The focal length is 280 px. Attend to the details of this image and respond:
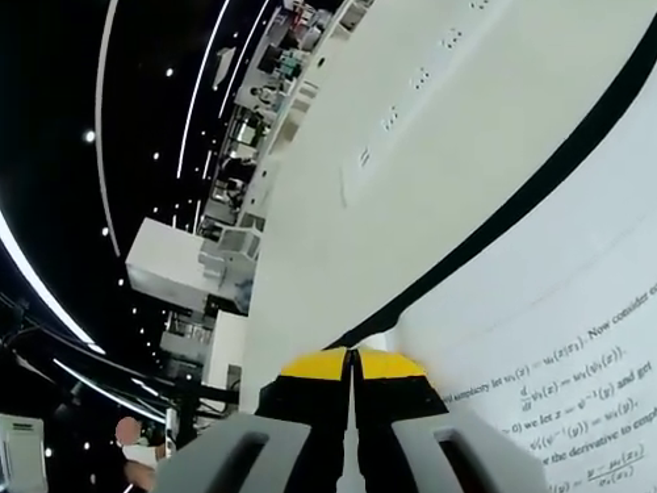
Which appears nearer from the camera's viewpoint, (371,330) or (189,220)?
(371,330)

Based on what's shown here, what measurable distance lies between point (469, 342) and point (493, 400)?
0.070ft

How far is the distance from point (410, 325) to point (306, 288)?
183 millimetres

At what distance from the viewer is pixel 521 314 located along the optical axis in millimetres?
63

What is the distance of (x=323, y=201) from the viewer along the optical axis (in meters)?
0.315

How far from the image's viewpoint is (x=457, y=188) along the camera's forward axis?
0.119 metres

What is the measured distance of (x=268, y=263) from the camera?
52.5cm

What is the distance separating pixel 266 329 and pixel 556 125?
414mm

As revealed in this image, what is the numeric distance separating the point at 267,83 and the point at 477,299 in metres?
6.058

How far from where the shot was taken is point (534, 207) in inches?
2.94

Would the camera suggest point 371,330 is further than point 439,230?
Yes

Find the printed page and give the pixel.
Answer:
(595, 354)

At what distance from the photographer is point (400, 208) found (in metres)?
0.163

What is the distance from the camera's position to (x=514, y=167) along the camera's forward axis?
8.9 centimetres

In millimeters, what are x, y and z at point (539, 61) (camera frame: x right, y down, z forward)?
(95, -83, 77)

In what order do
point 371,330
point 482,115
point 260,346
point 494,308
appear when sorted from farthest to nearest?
point 260,346
point 371,330
point 482,115
point 494,308

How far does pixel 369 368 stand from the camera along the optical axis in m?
0.091

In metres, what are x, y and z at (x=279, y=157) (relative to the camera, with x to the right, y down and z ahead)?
(-0.459, -0.814, 2.424)
